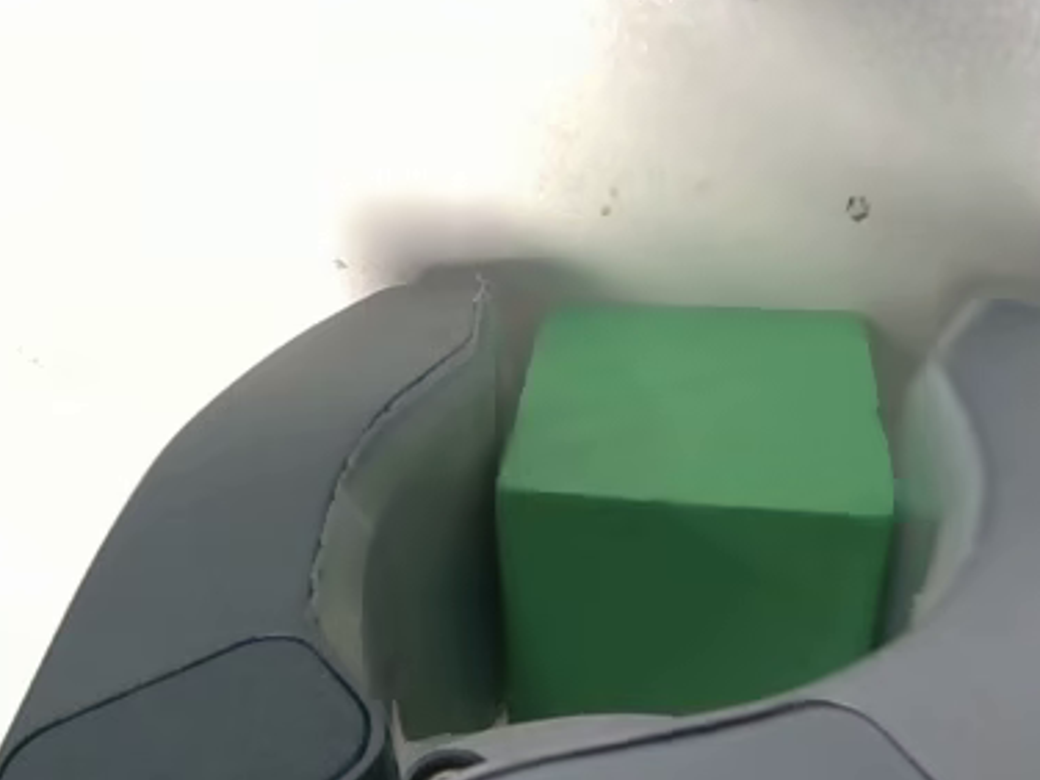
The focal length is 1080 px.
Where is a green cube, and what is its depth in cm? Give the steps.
Position in the image: (695, 493)
Opposite edges: (499, 513), (892, 513)
Size in the image = 892 - 499 = 393 px
Physical size ≈ 3.8 cm
Distance = focal length * physical size / size in the image = 1080 * 3.8 / 393 = 10.4 cm
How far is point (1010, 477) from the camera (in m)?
0.077
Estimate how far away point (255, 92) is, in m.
0.134
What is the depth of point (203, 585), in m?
0.080
